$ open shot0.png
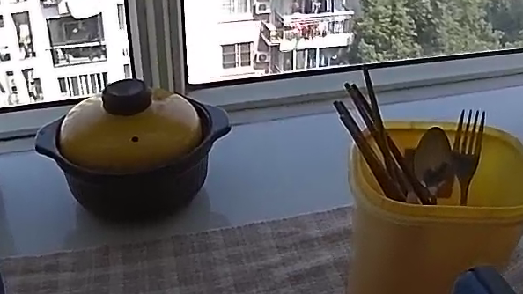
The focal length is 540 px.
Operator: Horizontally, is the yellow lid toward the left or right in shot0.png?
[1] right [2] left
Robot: 2
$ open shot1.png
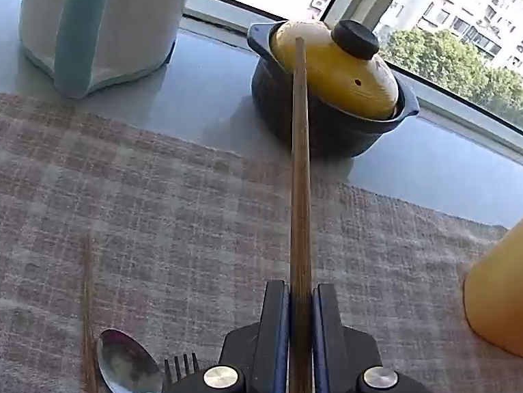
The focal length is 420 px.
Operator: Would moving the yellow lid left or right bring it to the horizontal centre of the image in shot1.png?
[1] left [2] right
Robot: 1
